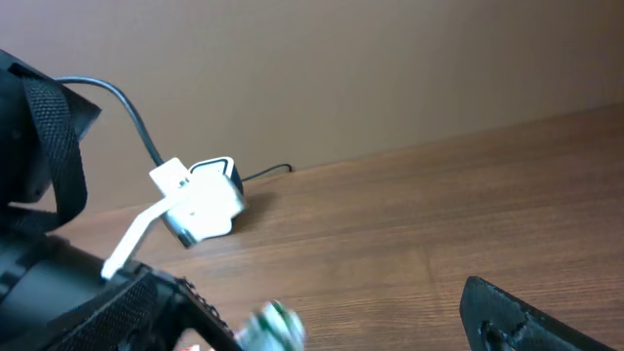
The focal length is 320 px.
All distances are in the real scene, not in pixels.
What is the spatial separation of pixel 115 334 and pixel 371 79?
0.547m

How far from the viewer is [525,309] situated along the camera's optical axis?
0.070 m

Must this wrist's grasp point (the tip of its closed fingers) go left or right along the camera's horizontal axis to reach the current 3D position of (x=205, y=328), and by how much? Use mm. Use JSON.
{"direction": "left", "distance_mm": 52}

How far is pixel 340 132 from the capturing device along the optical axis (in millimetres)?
605

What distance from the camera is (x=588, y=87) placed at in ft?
1.757

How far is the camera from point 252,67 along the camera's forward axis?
56.3 cm

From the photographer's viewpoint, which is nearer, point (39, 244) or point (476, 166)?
point (39, 244)

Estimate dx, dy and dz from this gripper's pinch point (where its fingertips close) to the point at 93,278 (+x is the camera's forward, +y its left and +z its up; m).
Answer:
(0.061, 0.107, -0.017)

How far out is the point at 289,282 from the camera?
0.369 metres

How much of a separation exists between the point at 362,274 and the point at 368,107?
0.331 meters

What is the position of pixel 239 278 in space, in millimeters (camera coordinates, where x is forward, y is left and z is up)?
(398, 88, -131)

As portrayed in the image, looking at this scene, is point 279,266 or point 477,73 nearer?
point 279,266

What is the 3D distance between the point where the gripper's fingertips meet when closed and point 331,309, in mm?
246

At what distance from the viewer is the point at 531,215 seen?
0.360 m

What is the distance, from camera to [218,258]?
0.449 m

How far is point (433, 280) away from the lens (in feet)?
1.038

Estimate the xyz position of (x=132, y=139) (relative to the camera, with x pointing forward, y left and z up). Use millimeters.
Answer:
(643, 362, 70)

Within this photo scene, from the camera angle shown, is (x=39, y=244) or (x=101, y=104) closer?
(x=39, y=244)

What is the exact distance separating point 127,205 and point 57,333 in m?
0.754

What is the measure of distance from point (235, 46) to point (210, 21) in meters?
0.056

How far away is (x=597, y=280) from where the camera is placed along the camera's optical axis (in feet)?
0.893

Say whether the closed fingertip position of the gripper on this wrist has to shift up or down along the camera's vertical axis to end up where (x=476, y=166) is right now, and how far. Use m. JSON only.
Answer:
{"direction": "up", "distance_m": 0.047}

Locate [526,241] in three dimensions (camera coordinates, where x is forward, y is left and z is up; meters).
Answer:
(0.330, -0.229, -0.071)

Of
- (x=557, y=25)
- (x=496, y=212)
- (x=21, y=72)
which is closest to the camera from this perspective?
(x=21, y=72)

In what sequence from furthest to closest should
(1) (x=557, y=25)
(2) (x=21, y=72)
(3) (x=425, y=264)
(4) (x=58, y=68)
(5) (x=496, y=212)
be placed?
(4) (x=58, y=68) → (1) (x=557, y=25) → (5) (x=496, y=212) → (3) (x=425, y=264) → (2) (x=21, y=72)

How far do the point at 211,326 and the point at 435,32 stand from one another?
0.536 m

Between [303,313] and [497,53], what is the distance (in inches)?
20.09
